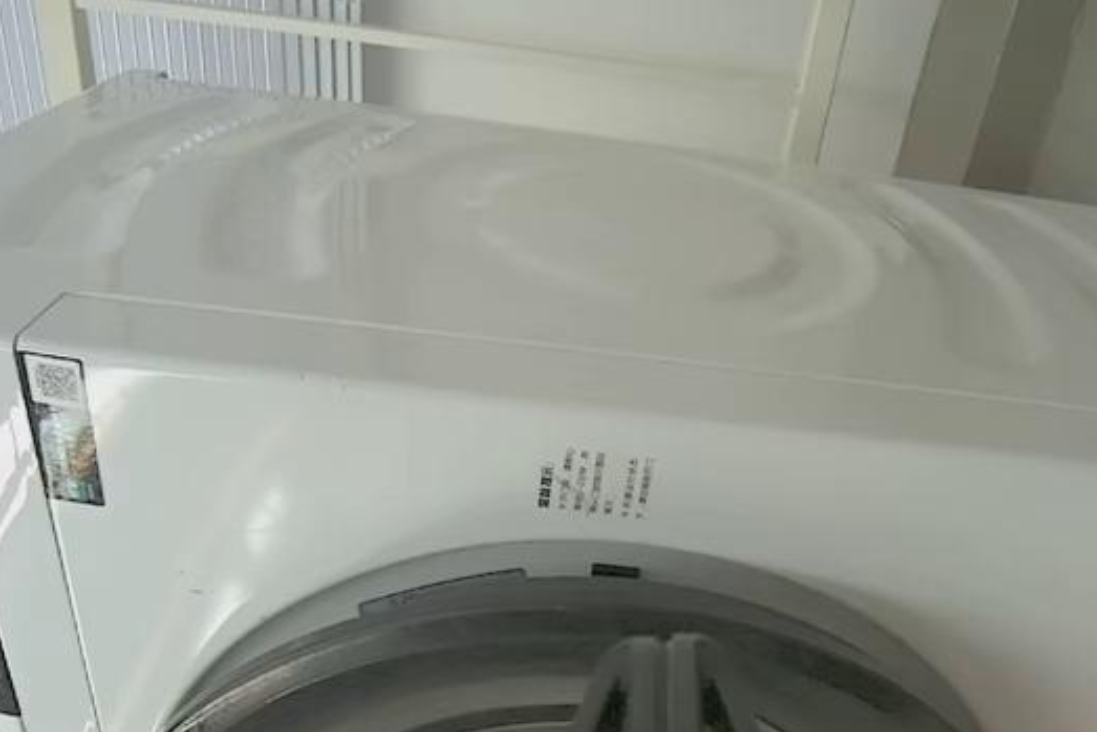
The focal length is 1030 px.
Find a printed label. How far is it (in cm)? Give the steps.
Position in the image: (59, 412)
Edge pixels: (49, 355), (75, 502)
Size in pixels = √((75 − 49)² + (502 − 355)²) = 149 px
Actual size ≈ 6.4 cm
Depth = focal length × actual size / size in pixels = 1030 × 6.4 / 149 = 44.2 cm
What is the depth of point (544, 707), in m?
0.466
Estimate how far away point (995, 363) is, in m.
0.484
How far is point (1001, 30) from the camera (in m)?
1.035
